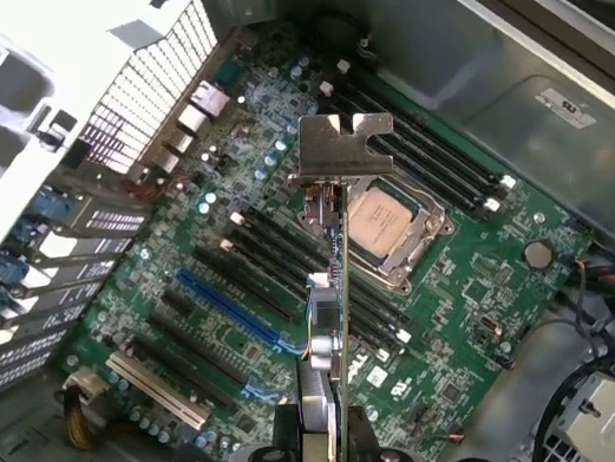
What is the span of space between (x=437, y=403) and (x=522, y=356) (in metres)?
0.075

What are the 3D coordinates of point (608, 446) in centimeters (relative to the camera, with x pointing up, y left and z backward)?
(-12.3, -17.1, -26.9)

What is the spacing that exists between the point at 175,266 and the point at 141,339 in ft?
0.196

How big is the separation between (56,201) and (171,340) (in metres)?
0.154

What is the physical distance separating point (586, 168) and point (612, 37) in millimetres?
153

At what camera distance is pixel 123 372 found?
1.086 ft

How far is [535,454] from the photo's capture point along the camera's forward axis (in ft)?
1.050

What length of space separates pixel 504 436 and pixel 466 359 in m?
0.071

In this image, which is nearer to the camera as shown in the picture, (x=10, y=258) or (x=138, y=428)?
(x=10, y=258)

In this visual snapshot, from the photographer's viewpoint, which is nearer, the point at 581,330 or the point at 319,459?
the point at 319,459

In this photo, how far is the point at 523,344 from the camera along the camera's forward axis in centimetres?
33.2

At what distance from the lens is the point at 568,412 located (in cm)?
27.7

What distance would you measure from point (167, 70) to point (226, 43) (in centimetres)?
7.3

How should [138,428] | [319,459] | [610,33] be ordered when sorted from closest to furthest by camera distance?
[319,459], [138,428], [610,33]

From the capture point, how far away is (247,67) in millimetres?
352

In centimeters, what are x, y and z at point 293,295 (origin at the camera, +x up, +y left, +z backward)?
(-4.9, 1.1, -34.7)

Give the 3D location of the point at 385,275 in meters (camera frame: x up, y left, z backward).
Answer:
(-0.033, -0.057, -0.345)

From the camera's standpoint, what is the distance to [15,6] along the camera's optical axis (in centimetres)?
37.4

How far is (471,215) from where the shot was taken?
0.348 m

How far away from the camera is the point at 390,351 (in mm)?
338

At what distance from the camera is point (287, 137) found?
352 mm

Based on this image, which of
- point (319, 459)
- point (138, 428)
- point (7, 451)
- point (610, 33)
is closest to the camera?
point (319, 459)

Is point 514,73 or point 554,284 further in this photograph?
point 554,284
